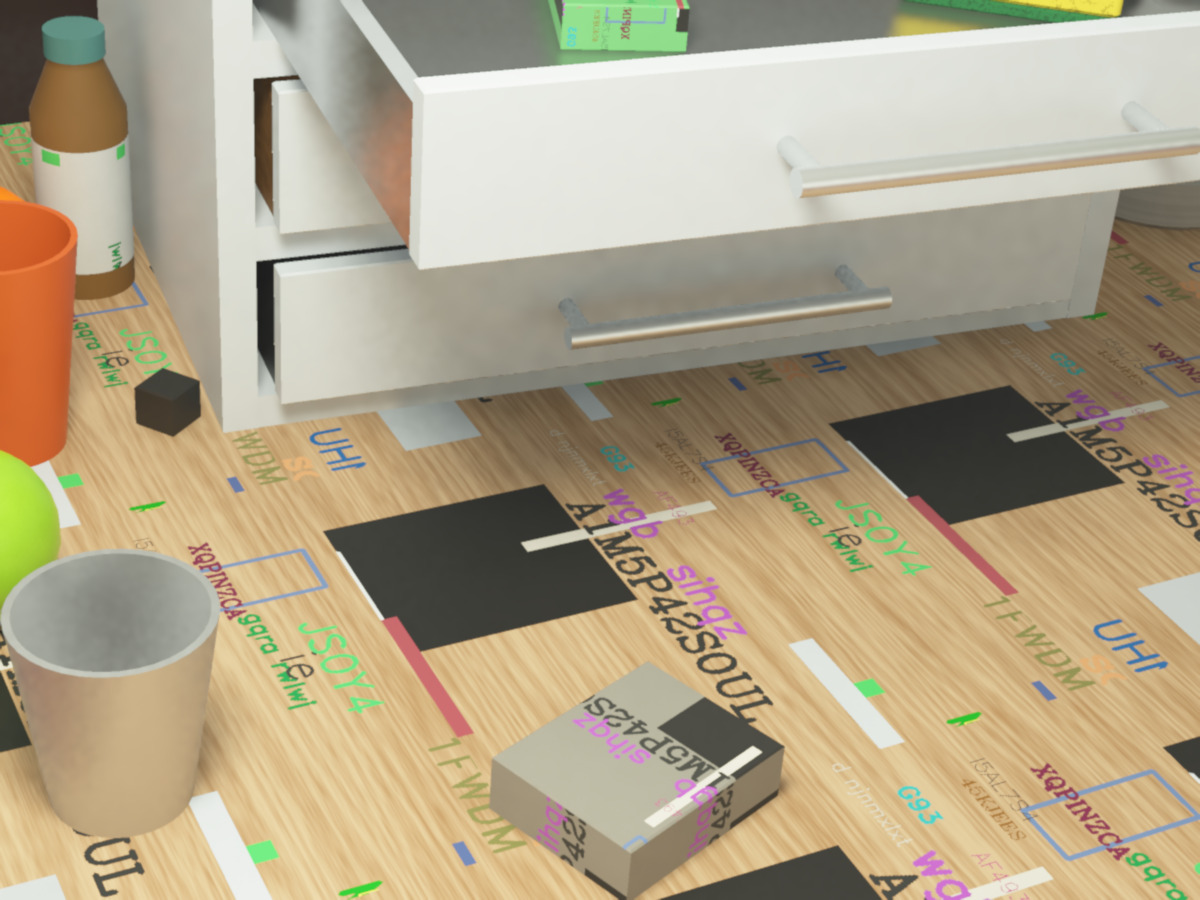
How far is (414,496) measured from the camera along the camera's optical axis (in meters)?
1.033

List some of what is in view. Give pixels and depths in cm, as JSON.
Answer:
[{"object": "cup", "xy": [119, 720], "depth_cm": 79.2}, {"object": "block", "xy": [167, 402], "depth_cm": 105.1}]

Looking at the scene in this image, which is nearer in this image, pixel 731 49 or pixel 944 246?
pixel 731 49

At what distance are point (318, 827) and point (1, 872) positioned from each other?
0.115m

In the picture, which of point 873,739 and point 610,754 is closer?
point 610,754

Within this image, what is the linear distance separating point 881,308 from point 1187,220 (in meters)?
0.294

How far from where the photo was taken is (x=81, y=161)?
3.684 feet

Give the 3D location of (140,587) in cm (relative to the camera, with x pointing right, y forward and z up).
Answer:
(-17.1, 84.4, -5.1)

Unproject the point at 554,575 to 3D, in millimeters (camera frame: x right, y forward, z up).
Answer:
(-20, 989, -55)

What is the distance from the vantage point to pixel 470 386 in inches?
43.51

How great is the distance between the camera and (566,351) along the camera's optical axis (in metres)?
1.100

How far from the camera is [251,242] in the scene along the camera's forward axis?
3.345ft

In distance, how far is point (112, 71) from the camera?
1232 millimetres

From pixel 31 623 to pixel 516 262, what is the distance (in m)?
0.328

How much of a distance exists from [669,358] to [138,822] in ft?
1.358

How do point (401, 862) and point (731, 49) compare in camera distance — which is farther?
point (731, 49)

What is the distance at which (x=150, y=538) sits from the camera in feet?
3.254

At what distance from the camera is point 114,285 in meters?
1.168
